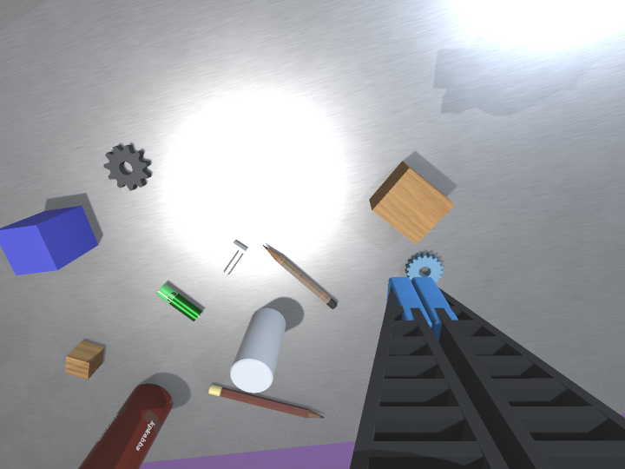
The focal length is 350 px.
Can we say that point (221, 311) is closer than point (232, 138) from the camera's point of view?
No

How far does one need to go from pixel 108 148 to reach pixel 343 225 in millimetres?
233

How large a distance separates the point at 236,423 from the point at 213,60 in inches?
16.59

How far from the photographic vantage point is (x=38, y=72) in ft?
1.009

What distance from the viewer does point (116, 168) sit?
0.327 metres

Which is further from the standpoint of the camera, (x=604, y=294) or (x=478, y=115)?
(x=604, y=294)

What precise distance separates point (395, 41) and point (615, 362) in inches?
15.75

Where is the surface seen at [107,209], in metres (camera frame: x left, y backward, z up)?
(0.207, -0.352, 0.025)

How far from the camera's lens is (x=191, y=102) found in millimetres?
307

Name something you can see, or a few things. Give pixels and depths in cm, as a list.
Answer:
- battery (179, 302): 37.2 cm
- hex key (235, 257): 35.4 cm
- pencil (302, 279): 35.5 cm
- cylinder (259, 352): 31.6 cm
- block (410, 203): 29.1 cm
- gear (422, 262): 33.7 cm

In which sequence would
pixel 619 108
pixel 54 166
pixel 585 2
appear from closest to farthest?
pixel 585 2, pixel 619 108, pixel 54 166

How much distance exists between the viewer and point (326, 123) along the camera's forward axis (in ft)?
1.000

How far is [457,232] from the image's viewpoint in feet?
1.091

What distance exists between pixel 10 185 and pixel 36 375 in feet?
0.835

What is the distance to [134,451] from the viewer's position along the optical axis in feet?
1.189

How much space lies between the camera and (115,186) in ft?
1.121

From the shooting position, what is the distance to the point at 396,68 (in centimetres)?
28.5

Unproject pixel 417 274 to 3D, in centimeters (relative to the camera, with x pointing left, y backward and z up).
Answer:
(-10.3, -34.2, -4.0)
